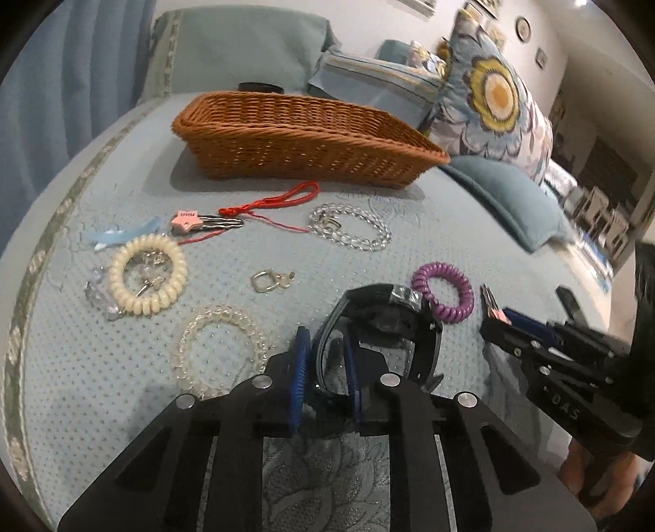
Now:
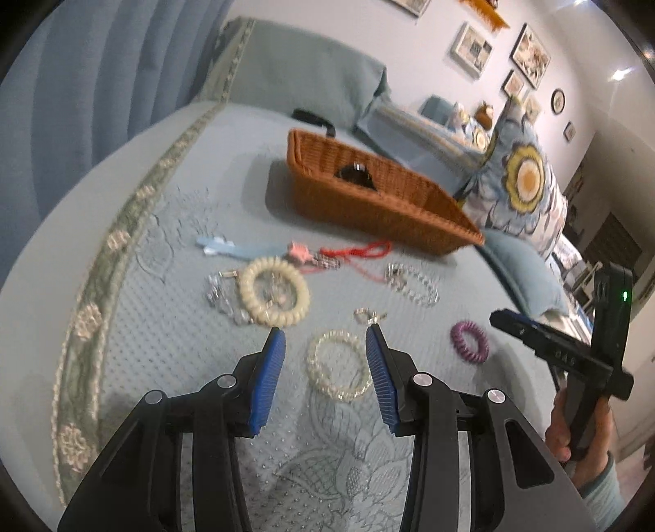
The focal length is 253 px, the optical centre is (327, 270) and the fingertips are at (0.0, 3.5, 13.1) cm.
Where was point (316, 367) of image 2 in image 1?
[185, 359]
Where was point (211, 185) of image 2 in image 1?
[121, 179]
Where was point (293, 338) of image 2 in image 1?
[161, 326]
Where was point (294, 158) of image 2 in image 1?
[180, 121]
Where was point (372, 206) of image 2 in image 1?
[284, 143]
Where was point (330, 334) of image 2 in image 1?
[208, 313]
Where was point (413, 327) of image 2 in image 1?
[346, 283]
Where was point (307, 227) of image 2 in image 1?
[213, 190]
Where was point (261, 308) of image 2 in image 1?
[125, 296]
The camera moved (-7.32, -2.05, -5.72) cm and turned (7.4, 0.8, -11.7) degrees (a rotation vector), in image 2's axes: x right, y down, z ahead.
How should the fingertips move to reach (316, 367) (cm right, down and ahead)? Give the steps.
Same point in image 1: (185, 359)
Lens distortion: too large to triangulate
Estimated depth ≈ 15.7 cm
Right of the camera ≈ -0.7 cm
Down from the camera ≈ 6.4 cm
From the fingertips = (right, down, depth) − fingertips = (-0.7, 6.4, 15.7) − (0.0, 3.5, 13.1) = (-0.7, 2.9, 2.6) cm
Between the fingers? no
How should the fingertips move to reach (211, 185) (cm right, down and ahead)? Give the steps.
Same point in image 1: (121, 179)
Lens distortion: too large to triangulate
Estimated depth ≈ 26.7 cm
Right of the camera ≈ -13.8 cm
Down from the camera ≈ -10.1 cm
From the fingertips = (right, down, depth) − fingertips = (-13.8, -10.1, 26.7) − (0.0, 3.5, 13.1) = (-13.8, -13.6, 13.6) cm
Between the fingers? no
